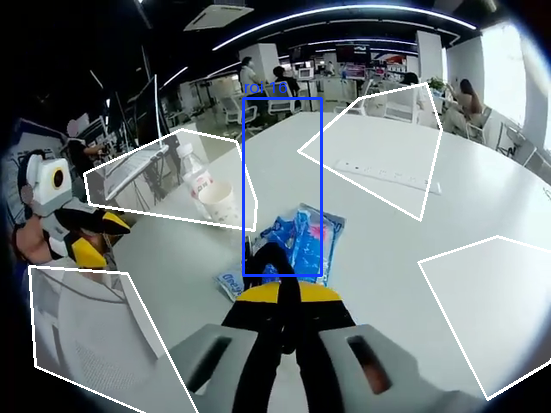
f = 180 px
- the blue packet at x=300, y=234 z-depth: 10 in.
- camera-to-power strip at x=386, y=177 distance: 16 in.
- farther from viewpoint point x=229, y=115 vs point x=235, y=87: Point x=235, y=87.
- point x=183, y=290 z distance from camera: 10 in.
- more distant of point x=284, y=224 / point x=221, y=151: Point x=221, y=151.
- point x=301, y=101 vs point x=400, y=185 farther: Point x=301, y=101.
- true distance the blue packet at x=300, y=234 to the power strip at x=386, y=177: 11 in.
